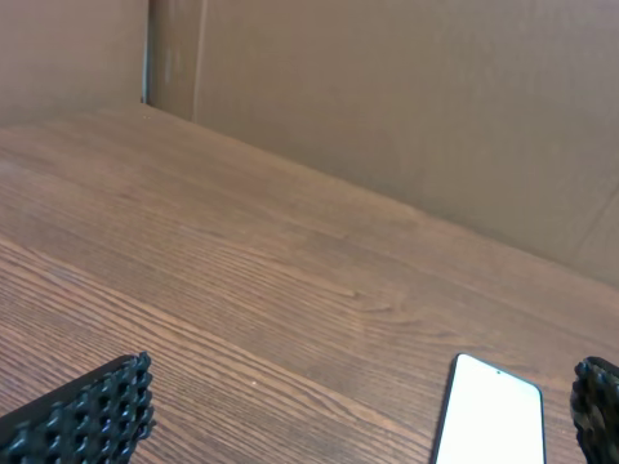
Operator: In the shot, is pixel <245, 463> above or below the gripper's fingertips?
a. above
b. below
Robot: b
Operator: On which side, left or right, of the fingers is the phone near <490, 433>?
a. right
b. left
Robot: a
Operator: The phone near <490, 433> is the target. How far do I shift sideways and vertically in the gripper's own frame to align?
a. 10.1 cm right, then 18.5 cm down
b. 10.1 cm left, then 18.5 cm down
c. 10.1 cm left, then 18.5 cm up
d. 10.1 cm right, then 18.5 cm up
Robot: a
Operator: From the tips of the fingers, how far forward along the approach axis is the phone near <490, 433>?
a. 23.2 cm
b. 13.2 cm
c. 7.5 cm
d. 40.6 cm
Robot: b
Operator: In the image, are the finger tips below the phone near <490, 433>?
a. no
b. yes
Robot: a
